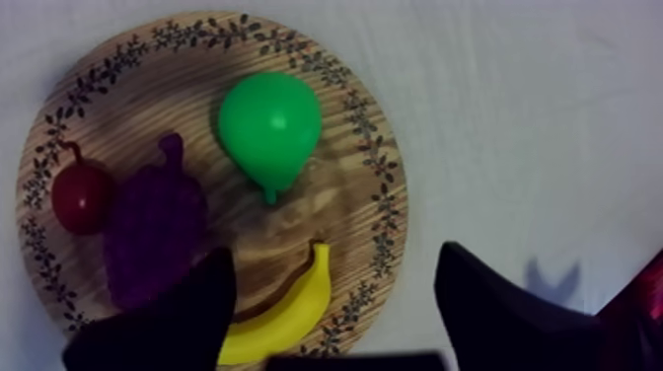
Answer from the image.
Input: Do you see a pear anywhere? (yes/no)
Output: yes
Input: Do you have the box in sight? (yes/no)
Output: no
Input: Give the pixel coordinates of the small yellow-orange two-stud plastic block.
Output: I don't see the small yellow-orange two-stud plastic block anywhere in the frame.
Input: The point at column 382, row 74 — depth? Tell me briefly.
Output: Depth: 12.6 inches.
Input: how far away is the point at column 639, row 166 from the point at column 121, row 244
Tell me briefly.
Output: Roughly 27.9 inches.
